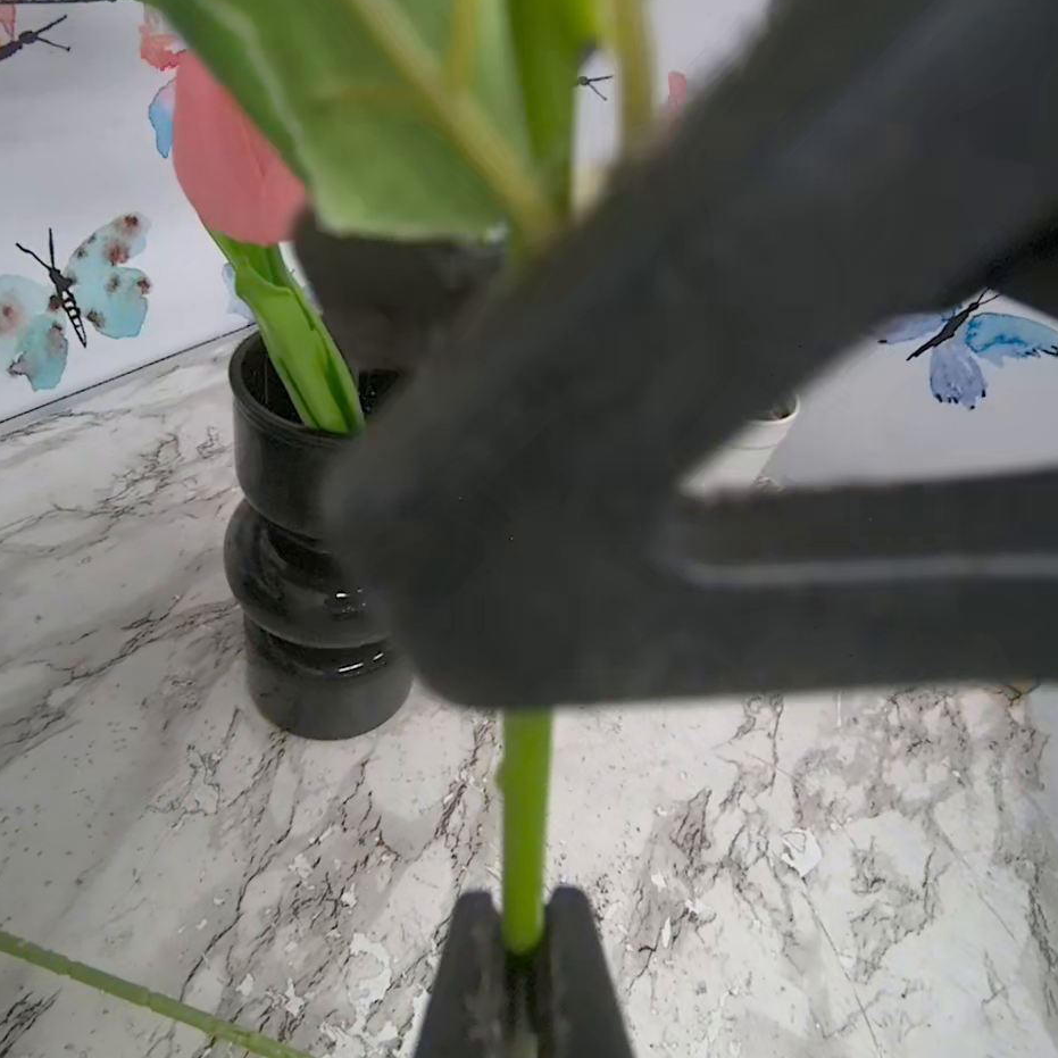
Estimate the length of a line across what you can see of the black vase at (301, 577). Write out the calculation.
Actual span ≈ 19.2 cm
Endpoints: (237, 349), (347, 737)
Span in the image = √((347 − 237)² + (737 − 349)²) = 403 px
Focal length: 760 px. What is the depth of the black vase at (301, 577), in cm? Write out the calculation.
Depth = focal length × actual span ÷ span in the image = 760 × 19.2 ÷ 403 = 36.2 cm
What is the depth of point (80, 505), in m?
0.48
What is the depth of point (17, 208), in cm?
51.0
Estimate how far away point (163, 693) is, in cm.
39.7
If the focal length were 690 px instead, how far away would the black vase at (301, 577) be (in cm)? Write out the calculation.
Depth = focal length × actual span ÷ span in the image = 690 × 19.2 ÷ 403 = 32.9 cm
